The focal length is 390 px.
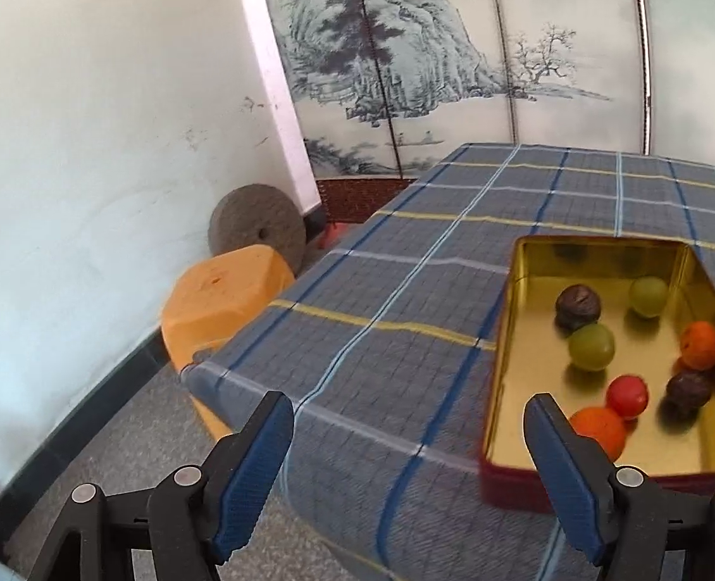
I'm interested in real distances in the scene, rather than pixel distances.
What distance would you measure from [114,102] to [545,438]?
1.587 meters

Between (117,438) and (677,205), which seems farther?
(117,438)

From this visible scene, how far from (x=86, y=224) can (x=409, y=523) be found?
145.0 centimetres

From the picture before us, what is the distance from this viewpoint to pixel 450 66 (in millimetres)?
1167

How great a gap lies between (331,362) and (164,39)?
155.2 cm

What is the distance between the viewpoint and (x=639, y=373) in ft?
0.758

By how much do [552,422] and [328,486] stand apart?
20.6 centimetres

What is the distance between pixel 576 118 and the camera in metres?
0.941

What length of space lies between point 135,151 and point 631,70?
1.645 m

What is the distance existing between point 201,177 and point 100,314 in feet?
2.262

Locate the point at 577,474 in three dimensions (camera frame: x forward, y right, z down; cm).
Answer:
(6.9, 4.7, 4.1)

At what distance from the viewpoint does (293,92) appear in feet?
5.232

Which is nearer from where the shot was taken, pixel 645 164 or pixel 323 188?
pixel 645 164

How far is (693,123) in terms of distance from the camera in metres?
0.650

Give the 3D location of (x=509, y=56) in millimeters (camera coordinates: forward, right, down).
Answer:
(1024, 467, -767)

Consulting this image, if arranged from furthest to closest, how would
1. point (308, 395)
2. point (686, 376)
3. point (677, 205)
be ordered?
point (677, 205) > point (308, 395) > point (686, 376)

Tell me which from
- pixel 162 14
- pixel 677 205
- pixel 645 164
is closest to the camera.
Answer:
pixel 677 205

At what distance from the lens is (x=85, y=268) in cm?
118.2

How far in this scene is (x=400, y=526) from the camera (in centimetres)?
20.4

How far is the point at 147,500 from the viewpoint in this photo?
0.233ft

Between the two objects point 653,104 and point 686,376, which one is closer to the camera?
point 686,376

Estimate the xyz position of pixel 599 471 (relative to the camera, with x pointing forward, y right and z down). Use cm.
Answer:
(6.7, 5.3, 4.1)

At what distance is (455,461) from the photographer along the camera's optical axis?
22.8 cm
